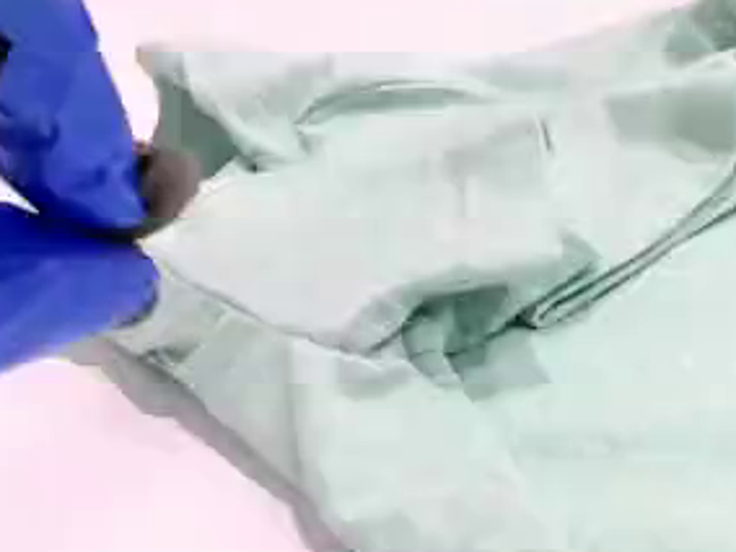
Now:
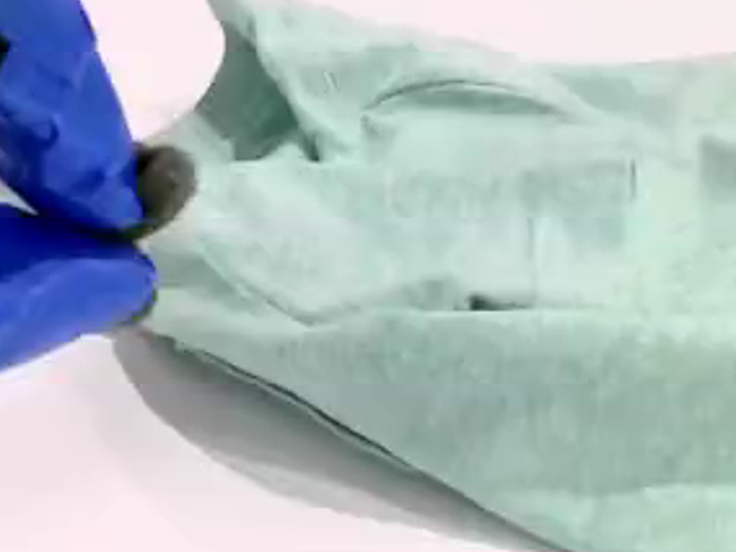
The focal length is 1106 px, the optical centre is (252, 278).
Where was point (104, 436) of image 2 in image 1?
[108, 473]
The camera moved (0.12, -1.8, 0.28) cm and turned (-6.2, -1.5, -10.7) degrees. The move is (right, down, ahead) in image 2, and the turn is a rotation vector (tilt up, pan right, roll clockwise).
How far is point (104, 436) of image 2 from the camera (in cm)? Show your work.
Same point in image 1: (108, 473)
Lens distortion: too large to triangulate
Depth by eye: about 18.6 cm
